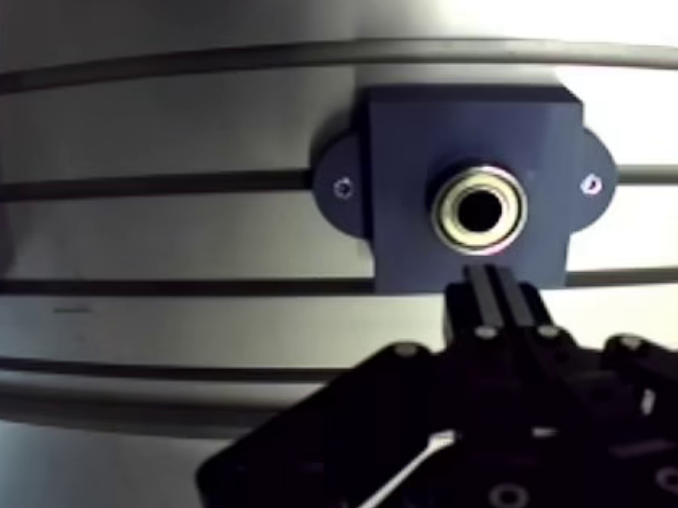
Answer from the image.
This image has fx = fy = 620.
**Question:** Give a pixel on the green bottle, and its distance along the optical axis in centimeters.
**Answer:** Not in the image.

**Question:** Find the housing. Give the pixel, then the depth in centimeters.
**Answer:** (416, 138), 21.0 centimetres

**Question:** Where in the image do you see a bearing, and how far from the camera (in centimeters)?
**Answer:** (449, 207), 21.5 centimetres

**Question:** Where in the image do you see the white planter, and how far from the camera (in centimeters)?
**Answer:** Not visible.

